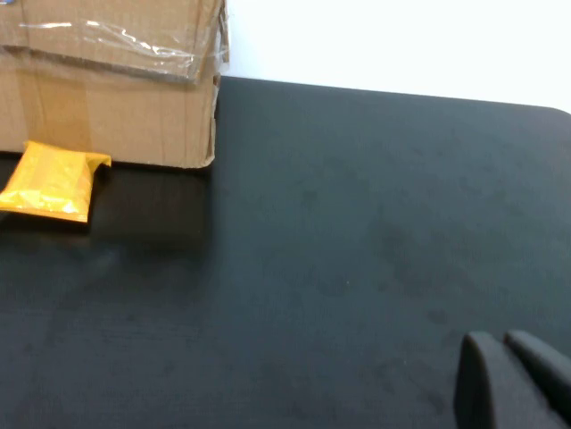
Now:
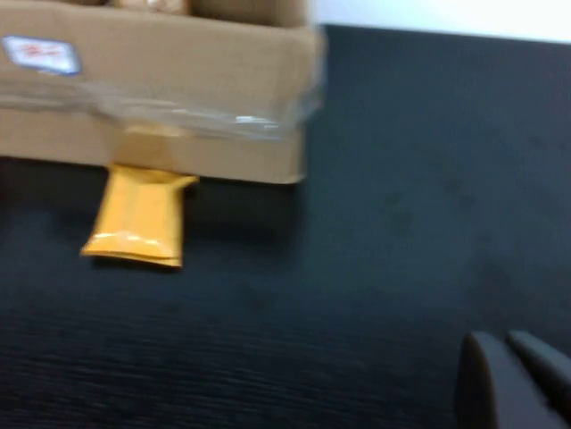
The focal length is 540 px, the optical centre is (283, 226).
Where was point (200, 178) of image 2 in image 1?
[112, 160]
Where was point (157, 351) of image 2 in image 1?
[58, 284]
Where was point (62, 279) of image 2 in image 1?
out of view
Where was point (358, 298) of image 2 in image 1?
[269, 245]
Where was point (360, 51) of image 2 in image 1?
[259, 92]
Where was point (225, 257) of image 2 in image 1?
[136, 215]
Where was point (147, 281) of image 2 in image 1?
[52, 231]
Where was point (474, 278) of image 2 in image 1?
[375, 233]
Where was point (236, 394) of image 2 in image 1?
[146, 318]
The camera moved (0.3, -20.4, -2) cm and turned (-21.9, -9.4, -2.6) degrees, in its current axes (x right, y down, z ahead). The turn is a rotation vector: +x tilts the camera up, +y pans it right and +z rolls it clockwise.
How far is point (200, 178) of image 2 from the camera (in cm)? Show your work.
In image 1: (112, 160)
Lens distortion: small
Corrected for the turn = (112, 160) rotated by (21.9, 9.4, 2.6) degrees = (199, -71)
Parallax in y = -71 − 178 = -249 px
Pixels from centre = -71 − 226 = -297 px
Depth = (focal length × move down − pixels from centre × move ahead) / parallax = (540 × (-20.4) − (-297) × (-2)) / (-249) = (-11016 − 594) / (-249) = -11610 / (-249) = 46.6 cm
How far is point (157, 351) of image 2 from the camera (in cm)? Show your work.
In image 1: (58, 284)
Lens distortion: small
Corrected for the turn = (58, 284) rotated by (21.9, 9.4, 2.6) degrees = (153, 67)
Parallax in y = 67 − 351 = -284 px
Pixels from centre = 67 − 226 = -159 px
Depth = (focal length × move down − pixels from centre × move ahead) / parallax = (540 × (-20.4) − (-159) × (-2)) / (-284) = (-11016 − 318) / (-284) = -11334 / (-284) = 39.9 cm
